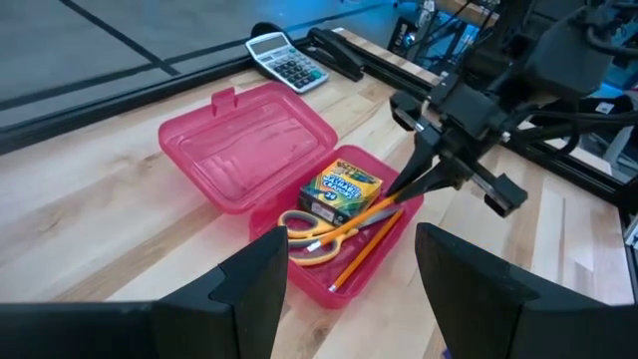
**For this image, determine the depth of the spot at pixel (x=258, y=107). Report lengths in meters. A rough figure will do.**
0.48 m

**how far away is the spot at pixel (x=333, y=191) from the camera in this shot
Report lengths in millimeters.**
396 mm

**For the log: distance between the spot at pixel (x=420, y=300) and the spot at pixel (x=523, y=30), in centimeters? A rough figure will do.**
31 cm

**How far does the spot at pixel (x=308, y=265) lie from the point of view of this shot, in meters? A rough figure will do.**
0.35 m

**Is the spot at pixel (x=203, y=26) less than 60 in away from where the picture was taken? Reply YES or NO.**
NO

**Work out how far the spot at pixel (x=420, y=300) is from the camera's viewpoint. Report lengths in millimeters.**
363 mm

